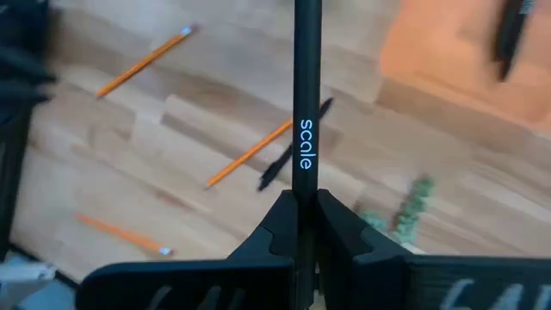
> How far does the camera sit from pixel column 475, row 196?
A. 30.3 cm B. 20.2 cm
A
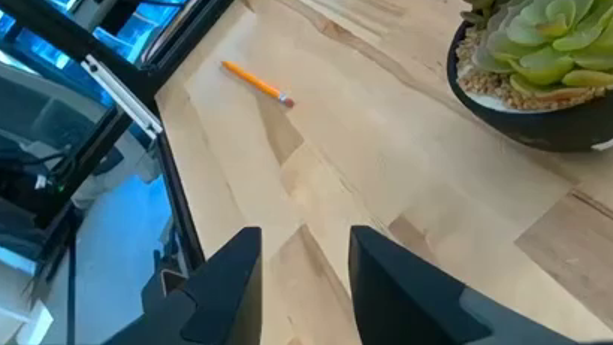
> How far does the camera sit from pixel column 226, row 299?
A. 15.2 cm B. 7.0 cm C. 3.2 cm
B
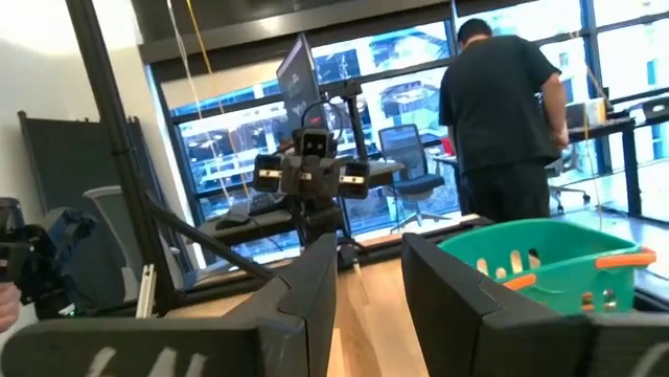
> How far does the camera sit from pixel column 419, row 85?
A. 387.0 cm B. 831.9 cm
A
